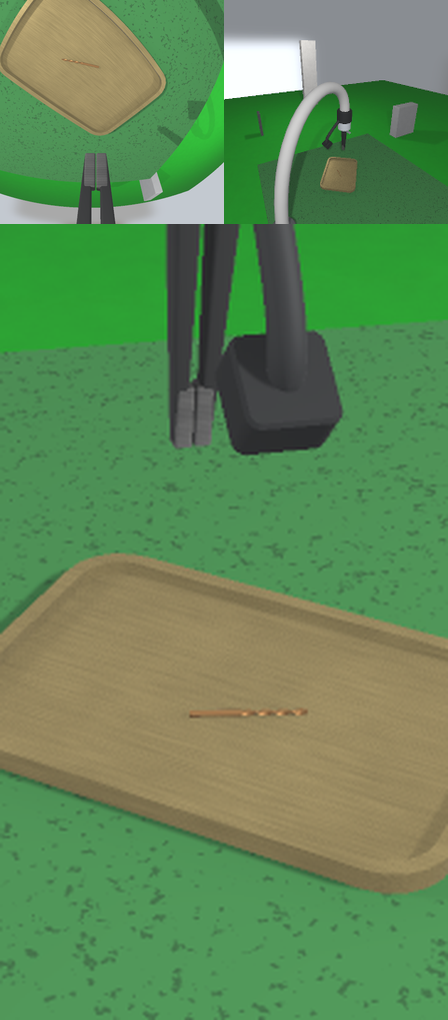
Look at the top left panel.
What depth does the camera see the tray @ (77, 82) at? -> About 182 millimetres.
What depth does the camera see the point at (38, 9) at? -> About 108 millimetres.
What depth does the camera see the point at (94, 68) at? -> About 173 millimetres.
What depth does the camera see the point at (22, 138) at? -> About 239 millimetres.
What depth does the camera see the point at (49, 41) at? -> About 138 millimetres.
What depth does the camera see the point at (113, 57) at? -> About 167 millimetres.
